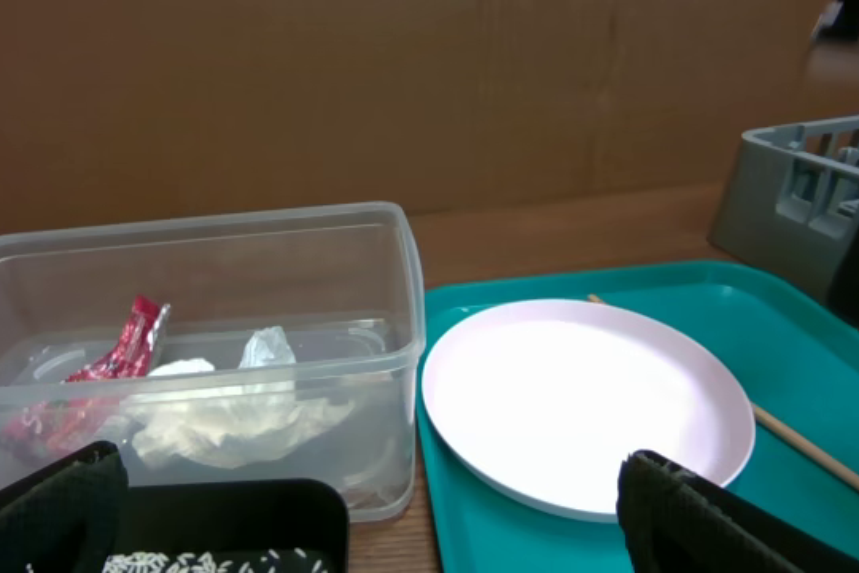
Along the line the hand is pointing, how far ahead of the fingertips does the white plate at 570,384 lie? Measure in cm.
around 20.8 cm
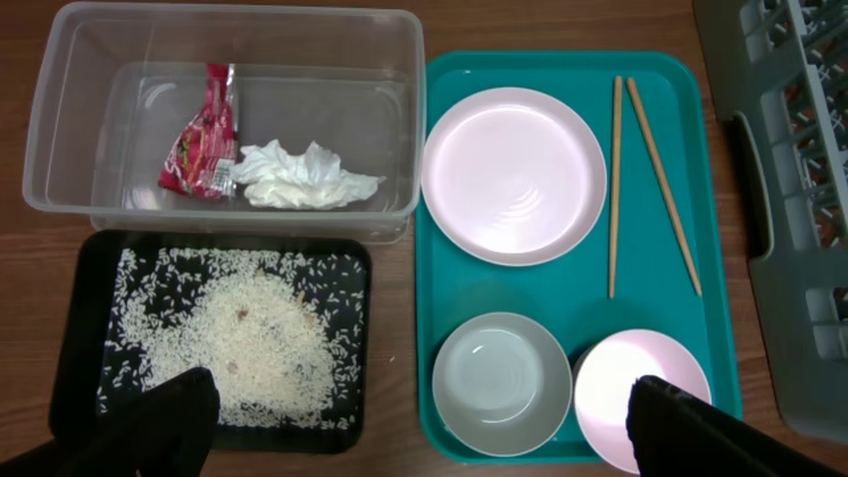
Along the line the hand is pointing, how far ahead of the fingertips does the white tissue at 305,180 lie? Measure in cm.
around 30.8 cm
